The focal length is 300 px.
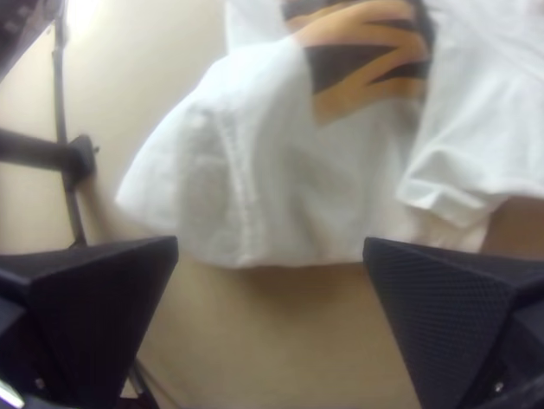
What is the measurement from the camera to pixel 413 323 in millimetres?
76

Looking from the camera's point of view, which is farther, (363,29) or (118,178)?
(118,178)

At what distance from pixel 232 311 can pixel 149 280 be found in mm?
151

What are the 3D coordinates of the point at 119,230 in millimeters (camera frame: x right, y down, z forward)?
(-138, 26, 246)

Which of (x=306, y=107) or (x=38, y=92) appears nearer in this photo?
(x=306, y=107)

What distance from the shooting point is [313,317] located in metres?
0.21

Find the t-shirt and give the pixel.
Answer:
[308,187]

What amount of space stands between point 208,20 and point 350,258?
0.774 feet

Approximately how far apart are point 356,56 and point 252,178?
9.5 cm

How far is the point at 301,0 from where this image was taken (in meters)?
0.21

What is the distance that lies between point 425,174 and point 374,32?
0.09m

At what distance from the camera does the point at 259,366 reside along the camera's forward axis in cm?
21.9

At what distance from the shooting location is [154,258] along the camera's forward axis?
89 mm

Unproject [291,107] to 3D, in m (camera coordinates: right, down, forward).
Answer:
(0.011, -0.051, 0.151)

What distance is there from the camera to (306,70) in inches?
5.77

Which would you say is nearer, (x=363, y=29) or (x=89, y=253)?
(x=89, y=253)

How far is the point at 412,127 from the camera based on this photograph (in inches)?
7.24

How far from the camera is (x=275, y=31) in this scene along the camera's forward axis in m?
0.22
